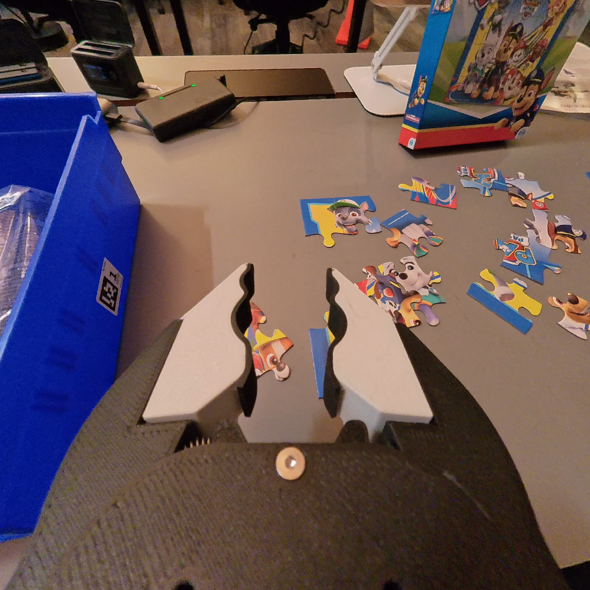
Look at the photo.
[request] how far away is point (288, 123) from the camera in this shot
Answer in a sentence.
[reply] From the viewpoint of this photo, point (288, 123) is 0.379 m away.
[request] please estimate depth for point (424, 219)
Answer in a sentence.
[reply] The scene depth at point (424, 219) is 0.294 m.
[request] Can you tell how far point (477, 5) is from the camera? Answer in a sentence.
[reply] The camera sees point (477, 5) at a depth of 0.252 m.
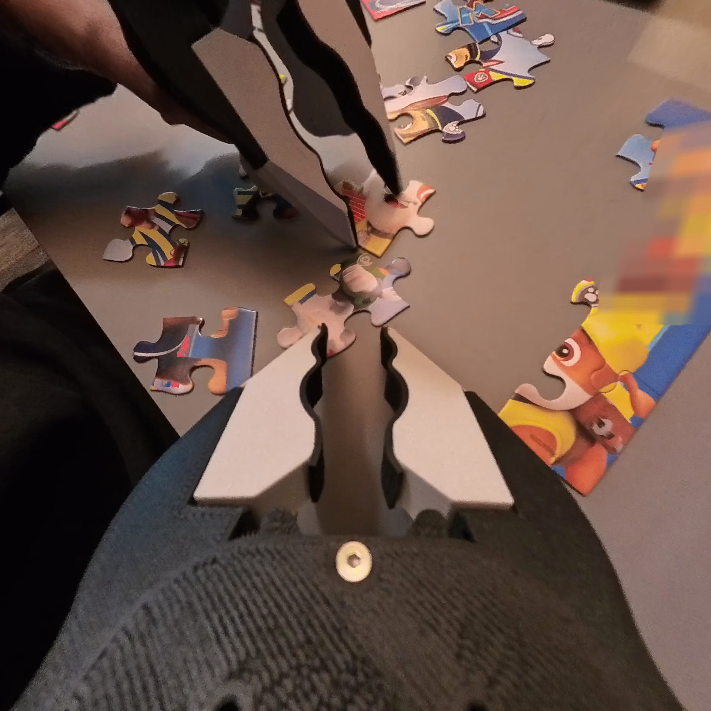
[request] how far away is point (453, 260) from the camera in this shot
Answer in a sentence.
[reply] From the viewpoint of this photo, point (453, 260) is 0.170 m away.
[request] please estimate depth for point (44, 179)
Answer in a sentence.
[reply] The scene depth at point (44, 179) is 0.227 m.
[request] Can you tell how far point (287, 90) is from the camera? Answer in a sentence.
[reply] The camera sees point (287, 90) at a depth of 0.227 m.
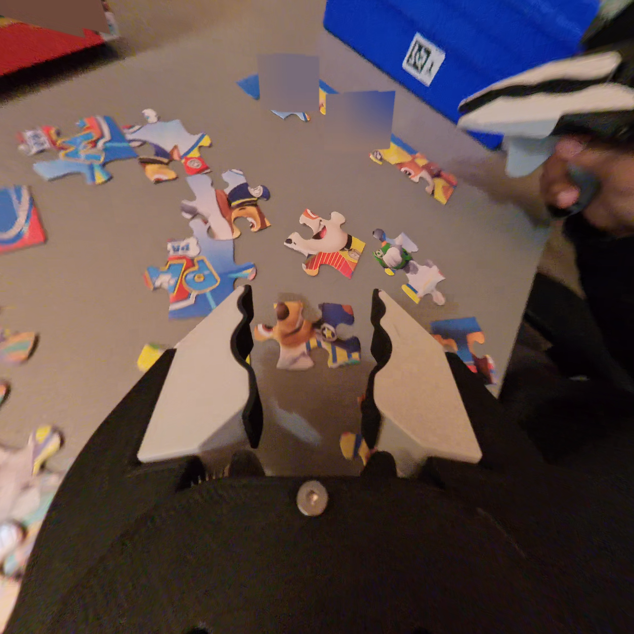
[request] how far away is point (139, 435) from the camera in this shot
Answer in a sentence.
[reply] From the viewpoint of this photo, point (139, 435) is 0.065 m away.
[request] please estimate depth for point (304, 298)
Answer in a sentence.
[reply] The scene depth at point (304, 298) is 0.194 m.
[request] Can you tell how far point (290, 473) is from the camera? Answer in a sentence.
[reply] The camera sees point (290, 473) at a depth of 0.152 m.
